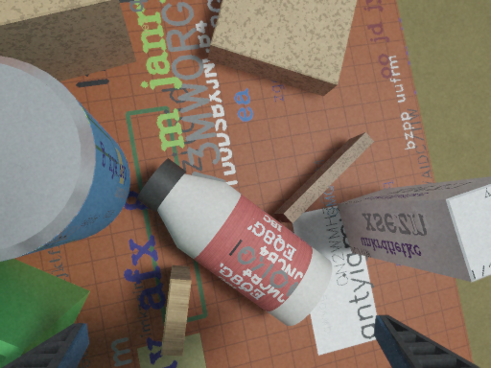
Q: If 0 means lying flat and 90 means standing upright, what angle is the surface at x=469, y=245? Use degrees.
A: 1
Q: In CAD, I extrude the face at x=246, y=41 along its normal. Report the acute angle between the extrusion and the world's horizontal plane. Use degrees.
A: 90
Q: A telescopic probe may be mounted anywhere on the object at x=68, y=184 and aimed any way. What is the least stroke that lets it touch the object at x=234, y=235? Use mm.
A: 8
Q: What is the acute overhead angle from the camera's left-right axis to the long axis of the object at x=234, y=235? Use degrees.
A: 36
